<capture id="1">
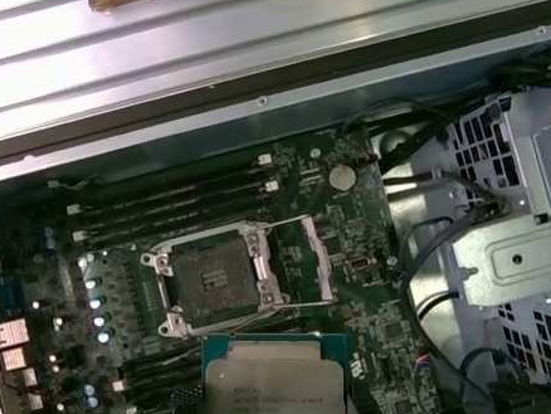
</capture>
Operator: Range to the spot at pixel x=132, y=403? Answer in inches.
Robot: 14.4
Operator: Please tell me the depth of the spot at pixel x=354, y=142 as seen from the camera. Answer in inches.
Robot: 15.4
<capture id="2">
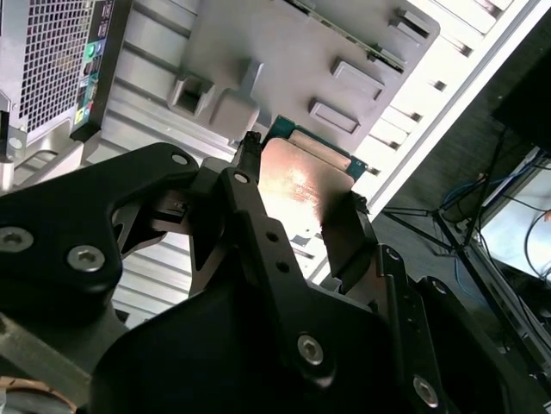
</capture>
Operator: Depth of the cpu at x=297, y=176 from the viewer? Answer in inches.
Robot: 5.7
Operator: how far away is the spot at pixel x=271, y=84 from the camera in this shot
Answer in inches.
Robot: 14.4
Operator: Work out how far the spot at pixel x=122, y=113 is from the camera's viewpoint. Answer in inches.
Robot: 15.4
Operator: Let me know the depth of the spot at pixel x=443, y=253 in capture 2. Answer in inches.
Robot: 62.4
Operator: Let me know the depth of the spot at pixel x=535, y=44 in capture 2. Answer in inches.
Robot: 42.7
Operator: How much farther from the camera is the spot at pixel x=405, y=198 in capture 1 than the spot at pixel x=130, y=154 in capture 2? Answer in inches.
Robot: 12.2
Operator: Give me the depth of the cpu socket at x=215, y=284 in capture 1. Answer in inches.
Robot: 14.9
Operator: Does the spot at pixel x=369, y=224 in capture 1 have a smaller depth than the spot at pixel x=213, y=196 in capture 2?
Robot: no
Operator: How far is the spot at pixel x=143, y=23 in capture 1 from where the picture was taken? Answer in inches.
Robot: 16.1
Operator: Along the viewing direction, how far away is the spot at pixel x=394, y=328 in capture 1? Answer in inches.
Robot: 15.2
